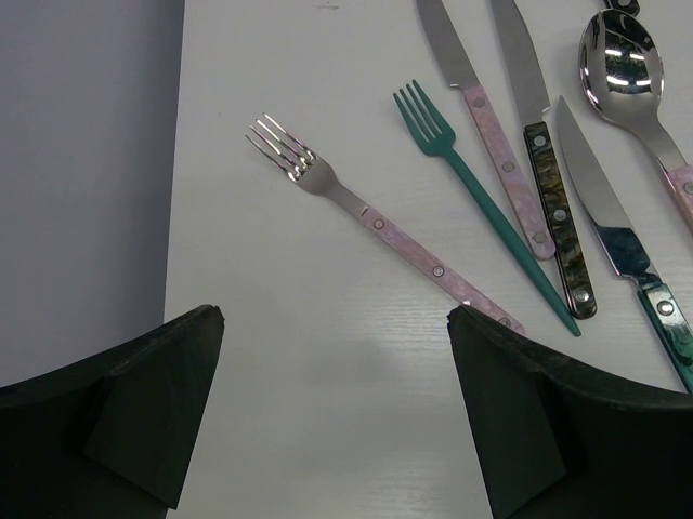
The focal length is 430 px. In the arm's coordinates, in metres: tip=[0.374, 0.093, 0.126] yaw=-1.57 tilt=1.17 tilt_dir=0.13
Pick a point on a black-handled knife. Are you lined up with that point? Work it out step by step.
Black-handled knife: at (523, 67)
Going straight down, the gripper lands at: (395, 338)
Gap right in the image ≈ 0.088 m
Gap up in the image ≈ 0.161 m
Image right, in the arm's axes = (cos(yaw), sin(yaw)) = (cos(-1.57), sin(-1.57)) = (0.001, -1.000)
Image up, in the arm's axes = (-sin(yaw), cos(yaw)) = (1.000, 0.001)
Move = gap right * image right + gap up * image up = 0.088 * (0.001, -1.000) + 0.161 * (1.000, 0.001) = (0.161, -0.088) m
Target = tip + move = (0.374, 0.093) + (0.161, -0.088) = (0.535, 0.005) m
Distance to move = sqrt(0.161^2 + (-0.088)^2) = 0.183 m
Lined up (within 0.02 m)? 0.183 >= 0.02, so no
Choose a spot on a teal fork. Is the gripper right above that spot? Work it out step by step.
Teal fork: at (431, 132)
Going straight down, the gripper lands at: (395, 338)
Gap right in the image ≈ 0.030 m
Gap up in the image ≈ 0.127 m
Image right, in the arm's axes = (cos(yaw), sin(yaw)) = (cos(-1.57), sin(-1.57)) = (0.001, -1.000)
Image up, in the arm's axes = (-sin(yaw), cos(yaw)) = (1.000, 0.001)
Move = gap right * image right + gap up * image up = 0.030 * (0.001, -1.000) + 0.127 * (1.000, 0.001) = (0.127, -0.030) m
Target = tip + move = (0.374, 0.093) + (0.127, -0.030) = (0.501, 0.063) m
Distance to move = sqrt(0.127^2 + (-0.030)^2) = 0.130 m
Lined up (within 0.02 m)? 0.130 >= 0.02, so no
